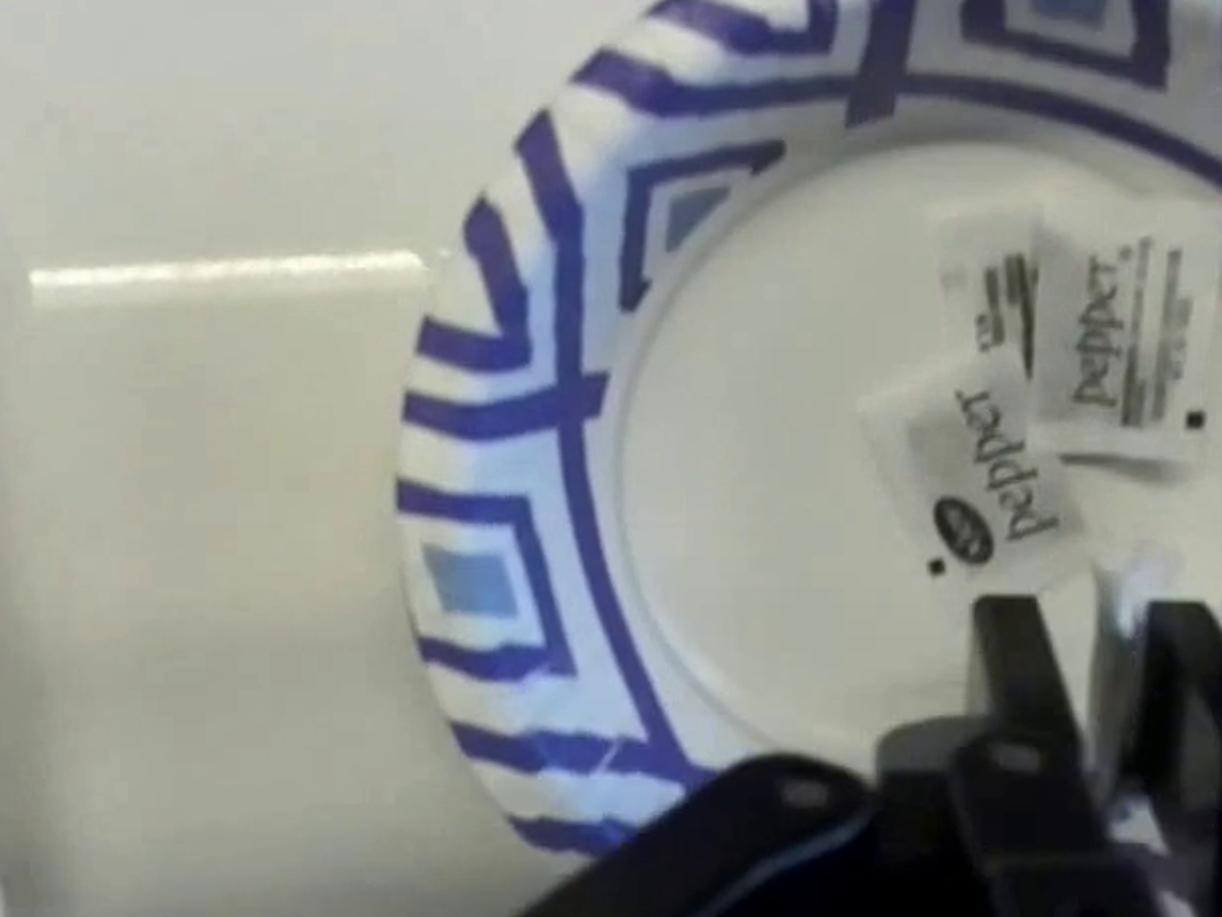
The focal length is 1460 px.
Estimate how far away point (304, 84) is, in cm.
19.6
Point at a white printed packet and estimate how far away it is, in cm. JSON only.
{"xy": [977, 482], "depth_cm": 21.9}
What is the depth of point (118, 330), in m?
0.203
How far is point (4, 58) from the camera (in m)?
0.191
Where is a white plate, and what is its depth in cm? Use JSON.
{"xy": [995, 36], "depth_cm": 18.0}
